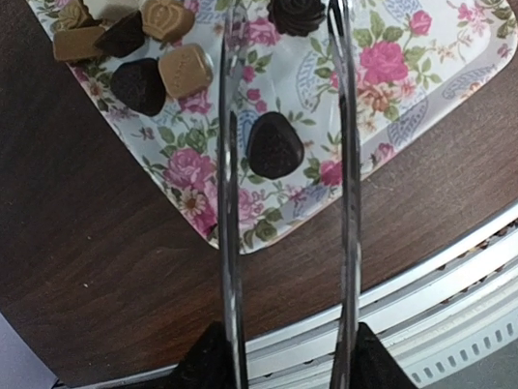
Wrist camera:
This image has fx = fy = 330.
Question: Distance of the flowered tray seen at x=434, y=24 from the gripper fingertips?
Answer: Around 16.1 centimeters.

Question: Could you work out how far sideways the hand must move to line up with the chocolate seen at x=297, y=10?
Answer: 0.4 centimeters to the right.

Question: What is the depth gap between the gripper fingertips and the chocolate seen at x=297, y=10, along the approach direction only?
Answer: Around 9.8 centimeters.

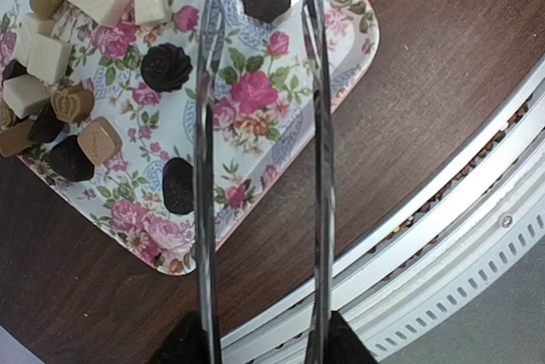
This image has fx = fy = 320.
Question: Distance of the chocolate seen at x=166, y=65 from the gripper fingertips?
Answer: Around 13.1 centimeters.

Question: Could you work out how far sideways the hand must move to line up with the flowered tray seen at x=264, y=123?
Answer: 0.1 centimeters to the right.

Question: What is the depth gap between the gripper fingertips and the flowered tray, along the approach direction only?
Answer: Around 11.2 centimeters.

